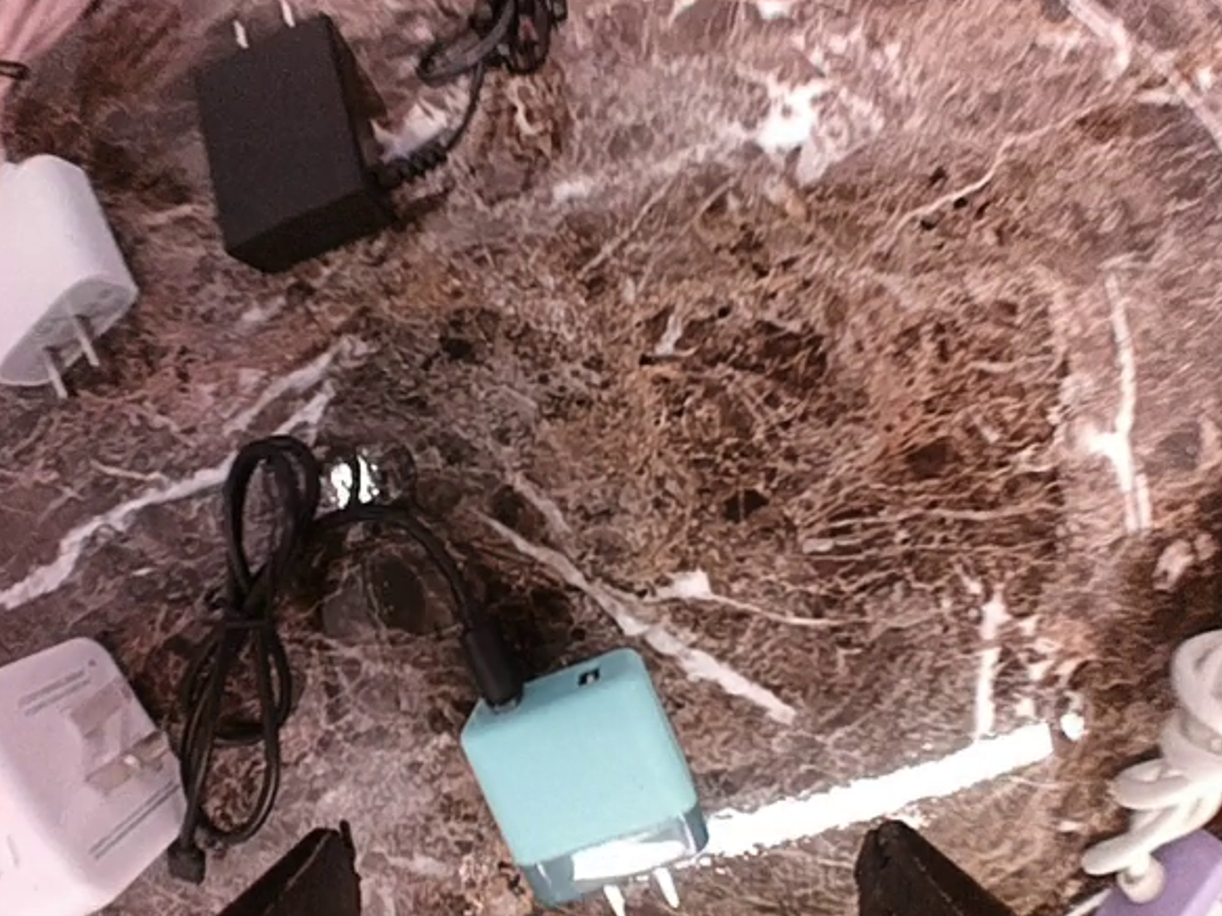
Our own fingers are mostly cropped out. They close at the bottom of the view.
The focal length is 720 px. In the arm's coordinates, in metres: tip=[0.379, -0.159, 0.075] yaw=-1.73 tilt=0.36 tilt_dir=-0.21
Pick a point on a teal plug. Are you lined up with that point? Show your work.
Teal plug: pixel (583, 776)
Going straight down, the gripper lands at: (612, 754)
Gap right in the picture: about -0.005 m
Gap up in the picture: about -0.005 m
Picture right, in the arm's axes = (cos(yaw), sin(yaw)) = (cos(-1.73), sin(-1.73)) = (-0.159, -0.987)
Picture up, in the arm's axes = (-sin(yaw), cos(yaw)) = (0.987, -0.159)
Move = gap right * picture right + gap up * picture up = -0.005 * (-0.159, -0.987) + (-0.005) * (0.987, -0.159) = (-0.004, 0.006) m
New position = tip + move = (0.379, -0.159) + (-0.004, 0.006) = (0.375, -0.153) m
Length of the move = sqrt((-0.004)^2 + 0.006^2) = 0.007 m
Lined up (within 0.02 m)? 0.007 < 0.02, so yes
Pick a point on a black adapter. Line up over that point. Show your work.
Black adapter: pixel (294, 151)
Going straight down, the gripper lands at: (612, 754)
Gap right in the picture: about -0.062 m
Gap up in the picture: about 0.123 m
Picture right, in the arm's axes = (cos(yaw), sin(yaw)) = (cos(-1.73), sin(-1.73)) = (-0.159, -0.987)
Picture up, in the arm's axes = (-sin(yaw), cos(yaw)) = (0.987, -0.159)
Move = gap right * picture right + gap up * picture up = -0.062 * (-0.159, -0.987) + 0.123 * (0.987, -0.159) = (0.131, 0.042) m
New position = tip + move = (0.379, -0.159) + (0.131, 0.042) = (0.510, -0.117) m
Length of the move = sqrt(0.131^2 + 0.042^2) = 0.138 m
Lined up before moving (within 0.02 m)? 0.138 >= 0.02, so no
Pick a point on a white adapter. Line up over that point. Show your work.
White adapter: pixel (66, 797)
Going straight down, the gripper lands at: (612, 754)
Gap right in the picture: about -0.118 m
Gap up in the picture: about -0.011 m
Picture right, in the arm's axes = (cos(yaw), sin(yaw)) = (cos(-1.73), sin(-1.73)) = (-0.159, -0.987)
Picture up, in the arm's axes = (-sin(yaw), cos(yaw)) = (0.987, -0.159)
Move = gap right * picture right + gap up * picture up = -0.118 * (-0.159, -0.987) + (-0.011) * (0.987, -0.159) = (0.008, 0.118) m
New position = tip + move = (0.379, -0.159) + (0.008, 0.118) = (0.387, -0.041) m
Length of the move = sqrt(0.008^2 + 0.118^2) = 0.118 m
Lined up before moving (within 0.02 m)? 0.118 >= 0.02, so no
